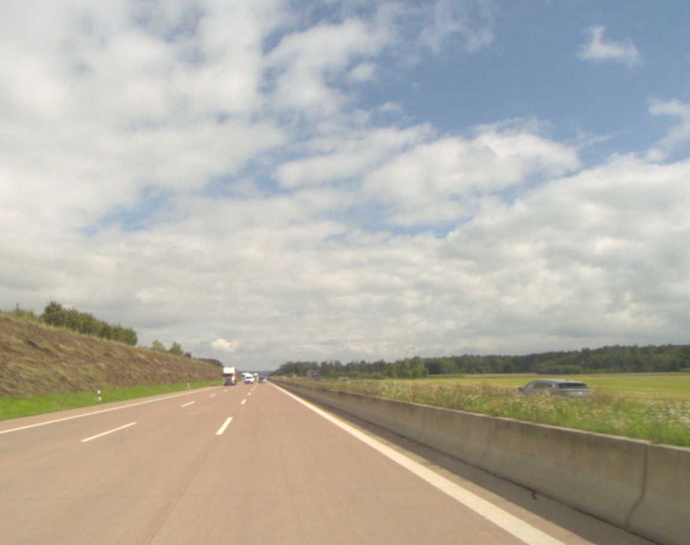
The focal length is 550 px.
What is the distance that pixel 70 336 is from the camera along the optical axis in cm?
6929

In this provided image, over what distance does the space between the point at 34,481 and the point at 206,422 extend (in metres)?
10.9

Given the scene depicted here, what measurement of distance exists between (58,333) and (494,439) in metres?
70.1

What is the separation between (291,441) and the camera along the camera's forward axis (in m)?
13.2

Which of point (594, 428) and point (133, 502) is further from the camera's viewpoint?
point (594, 428)

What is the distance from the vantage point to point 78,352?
6139 centimetres

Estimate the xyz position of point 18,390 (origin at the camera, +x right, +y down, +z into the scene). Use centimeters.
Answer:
(-2249, 778, 3375)

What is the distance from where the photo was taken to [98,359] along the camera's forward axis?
6591 centimetres

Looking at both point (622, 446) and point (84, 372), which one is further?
point (84, 372)

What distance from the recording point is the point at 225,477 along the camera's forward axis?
8.50 m

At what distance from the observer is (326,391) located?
30.6 m

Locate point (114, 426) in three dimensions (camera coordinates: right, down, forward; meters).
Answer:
(-8.42, 5.45, 18.19)

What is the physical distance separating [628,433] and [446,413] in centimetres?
484

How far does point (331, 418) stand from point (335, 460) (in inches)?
382

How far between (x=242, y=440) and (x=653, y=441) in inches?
383

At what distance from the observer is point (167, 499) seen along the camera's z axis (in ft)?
22.5

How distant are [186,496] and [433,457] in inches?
206

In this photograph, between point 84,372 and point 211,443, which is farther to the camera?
point 84,372

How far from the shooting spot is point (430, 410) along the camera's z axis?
489 inches

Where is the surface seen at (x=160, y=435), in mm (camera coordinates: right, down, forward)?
(-5477, 4726, 14983)

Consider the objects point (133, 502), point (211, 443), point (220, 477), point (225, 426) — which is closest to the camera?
point (133, 502)

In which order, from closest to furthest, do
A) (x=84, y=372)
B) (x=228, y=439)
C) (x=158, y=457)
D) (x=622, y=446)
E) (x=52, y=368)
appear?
(x=622, y=446), (x=158, y=457), (x=228, y=439), (x=52, y=368), (x=84, y=372)

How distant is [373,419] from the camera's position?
56.2ft
